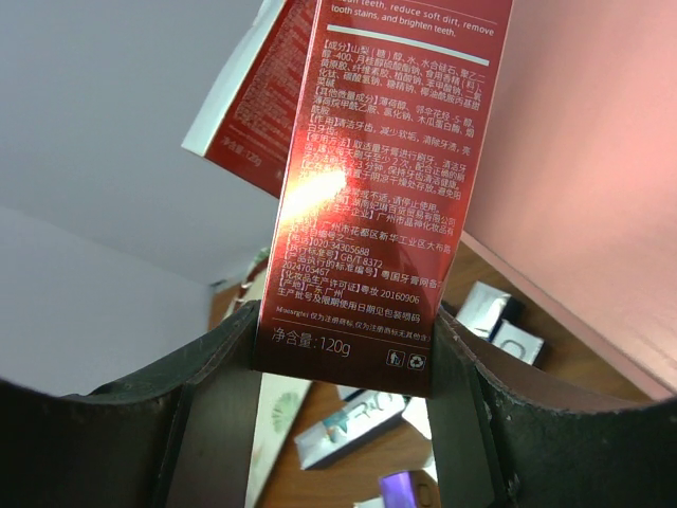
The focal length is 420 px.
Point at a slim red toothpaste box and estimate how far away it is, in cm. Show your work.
Position in the image: (400, 74)
Endpoints: (287, 166), (468, 201)
Size in the image = √((468 - 287)² + (201 - 166)²) = 184 px
Physical size ≈ 5.4 cm
Depth = focal length × physical size / size in the image = 420 × 5.4 / 184 = 12.3 cm
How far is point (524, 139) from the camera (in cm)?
14.5
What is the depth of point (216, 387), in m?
0.09
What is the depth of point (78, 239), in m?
0.82
